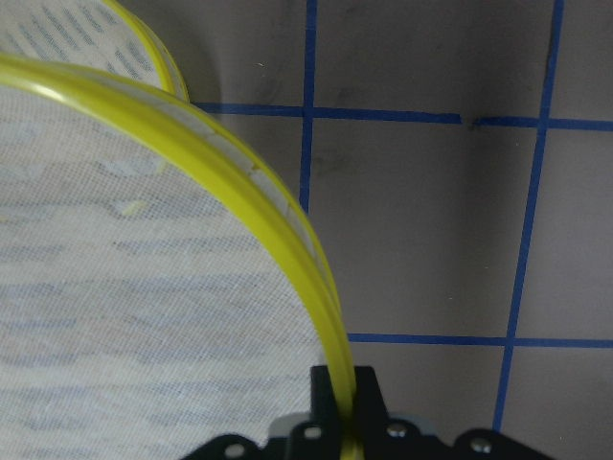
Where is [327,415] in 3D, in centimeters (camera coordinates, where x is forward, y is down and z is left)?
(12.3, 5.3, -0.4)

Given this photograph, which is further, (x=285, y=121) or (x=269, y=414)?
(x=285, y=121)

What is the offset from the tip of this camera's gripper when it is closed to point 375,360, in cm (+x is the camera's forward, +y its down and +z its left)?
(33.7, 9.0, -6.1)

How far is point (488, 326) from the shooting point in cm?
49.1

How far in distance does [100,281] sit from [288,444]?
86mm

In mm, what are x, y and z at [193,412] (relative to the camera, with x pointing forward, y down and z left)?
(165, 69, 44)

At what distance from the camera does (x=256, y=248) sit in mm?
144

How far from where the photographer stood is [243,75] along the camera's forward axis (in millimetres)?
427

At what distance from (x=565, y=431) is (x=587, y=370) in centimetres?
8.2

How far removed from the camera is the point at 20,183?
0.452 feet

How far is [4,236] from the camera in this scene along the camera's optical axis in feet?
0.476

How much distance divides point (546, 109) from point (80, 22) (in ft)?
1.447

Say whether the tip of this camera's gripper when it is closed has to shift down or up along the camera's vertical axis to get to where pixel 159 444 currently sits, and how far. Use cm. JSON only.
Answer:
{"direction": "down", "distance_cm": 2.3}

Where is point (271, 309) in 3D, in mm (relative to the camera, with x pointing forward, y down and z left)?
(151, 28, 14)

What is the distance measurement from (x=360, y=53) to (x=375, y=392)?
1.190 ft

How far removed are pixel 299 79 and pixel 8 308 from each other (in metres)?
0.339

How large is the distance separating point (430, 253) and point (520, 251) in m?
0.097

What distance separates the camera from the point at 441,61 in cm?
42.9

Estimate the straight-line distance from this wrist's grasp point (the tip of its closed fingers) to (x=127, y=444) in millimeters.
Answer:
85

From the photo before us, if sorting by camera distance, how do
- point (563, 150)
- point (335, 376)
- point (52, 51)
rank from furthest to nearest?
point (563, 150)
point (52, 51)
point (335, 376)

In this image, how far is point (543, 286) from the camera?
0.482m

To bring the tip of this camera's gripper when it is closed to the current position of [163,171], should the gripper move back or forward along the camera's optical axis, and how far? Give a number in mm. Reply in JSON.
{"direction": "back", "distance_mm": 24}

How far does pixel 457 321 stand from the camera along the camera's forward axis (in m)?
0.489

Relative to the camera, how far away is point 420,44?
0.425 m

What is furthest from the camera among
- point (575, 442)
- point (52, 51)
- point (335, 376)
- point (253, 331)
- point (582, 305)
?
point (575, 442)

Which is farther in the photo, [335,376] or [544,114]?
[544,114]

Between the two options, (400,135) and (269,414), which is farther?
(400,135)
